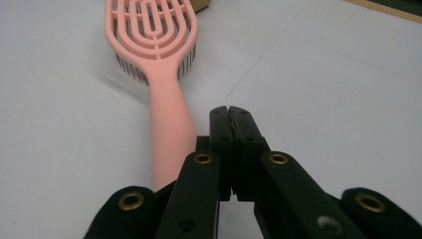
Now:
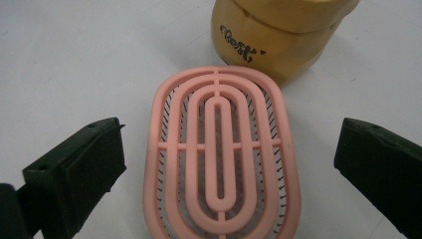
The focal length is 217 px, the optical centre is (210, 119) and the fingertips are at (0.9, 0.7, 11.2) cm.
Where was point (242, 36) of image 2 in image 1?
out of view
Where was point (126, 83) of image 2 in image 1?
[84, 18]
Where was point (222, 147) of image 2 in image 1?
[152, 14]
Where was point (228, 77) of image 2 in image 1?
out of view
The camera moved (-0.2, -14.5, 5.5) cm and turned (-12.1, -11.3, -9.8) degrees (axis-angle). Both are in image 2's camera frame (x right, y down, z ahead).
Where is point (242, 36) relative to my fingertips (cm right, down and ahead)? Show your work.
In image 1: out of view, so can't triangulate
Depth: about 13.0 cm
Right of the camera = (x - centre x) * depth / focal length = (242 - 210) * 13.0 / 217 = 1.9 cm
Down from the camera = (y - centre y) * depth / focal length = (36 - 119) * 13.0 / 217 = -5.0 cm
From the fingertips = (right, down, depth) - fingertips = (1.9, -5.0, 13.0) - (0.9, 0.7, 11.2) = (1.0, -5.7, 1.8) cm
Between the fingers? no
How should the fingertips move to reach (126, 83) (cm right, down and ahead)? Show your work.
In image 1: (84, 18)
Lens distortion: small
Corrected for the turn = (84, 18) rotated by (12.1, 11.3, 9.8) degrees = (146, -51)
Parallax in y = -51 - 83 = -134 px
Pixels from centre = -51 - 119 = -170 px
Depth = (focal length * move down - pixels from centre * move ahead) / parallax = (217 * (-14.5) - (-170) * 5.5) / (-134) = (-3146.5 - (-935)) / (-134) = -2211.5 / (-134) = 16.5 cm
Right of the camera = (x - centre x) * depth / focal length = (126 - 210) * 16.5 / 217 = -6.4 cm
Down from the camera = (y - centre y) * depth / focal length = (83 - 119) * 16.5 / 217 = -2.7 cm
From the fingertips = (right, down, depth) - fingertips = (-6.4, -2.7, 16.5) - (0.9, 0.7, 11.2) = (-7.3, -3.4, 5.3) cm
Between the fingers? no
